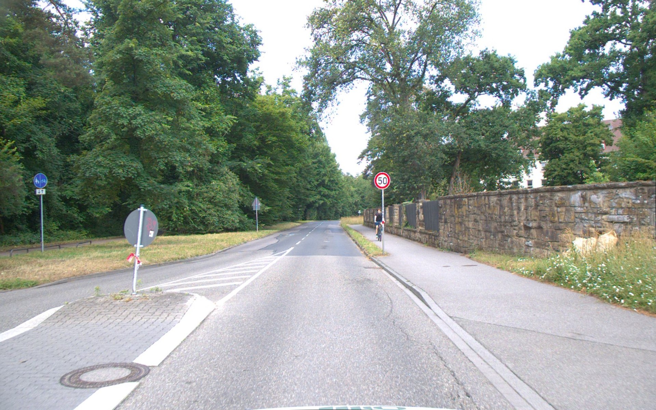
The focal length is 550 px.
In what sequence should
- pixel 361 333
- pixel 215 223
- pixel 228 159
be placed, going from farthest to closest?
pixel 228 159, pixel 215 223, pixel 361 333

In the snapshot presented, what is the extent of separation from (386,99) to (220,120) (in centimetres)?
1395

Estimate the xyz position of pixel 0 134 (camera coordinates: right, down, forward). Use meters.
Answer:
(-20.40, -3.92, 33.81)

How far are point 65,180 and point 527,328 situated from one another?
40088 millimetres

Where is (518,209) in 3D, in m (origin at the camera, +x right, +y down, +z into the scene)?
(5.36, 0.21, 15.99)

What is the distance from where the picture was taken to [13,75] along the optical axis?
3011cm

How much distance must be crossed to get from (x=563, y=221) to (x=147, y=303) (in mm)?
10885

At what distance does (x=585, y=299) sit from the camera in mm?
8582

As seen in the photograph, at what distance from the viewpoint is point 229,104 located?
48.7 metres

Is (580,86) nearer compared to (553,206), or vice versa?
(553,206)

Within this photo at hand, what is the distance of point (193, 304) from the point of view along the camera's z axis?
26.3 feet

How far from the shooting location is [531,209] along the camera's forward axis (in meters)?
15.5

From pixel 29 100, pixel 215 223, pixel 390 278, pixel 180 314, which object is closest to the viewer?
pixel 180 314

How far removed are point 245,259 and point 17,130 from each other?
19.0 metres

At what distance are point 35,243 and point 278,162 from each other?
25295mm

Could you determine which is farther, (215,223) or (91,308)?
(215,223)

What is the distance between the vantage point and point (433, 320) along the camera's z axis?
7.49m

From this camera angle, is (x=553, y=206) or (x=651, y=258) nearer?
(x=651, y=258)

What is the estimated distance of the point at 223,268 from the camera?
51.3ft

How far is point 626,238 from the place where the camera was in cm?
1098

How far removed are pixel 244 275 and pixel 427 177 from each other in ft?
114

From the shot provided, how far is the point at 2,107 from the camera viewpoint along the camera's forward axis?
95.3 ft

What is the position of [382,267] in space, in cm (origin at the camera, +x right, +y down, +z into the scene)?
(141, 178, 1576)
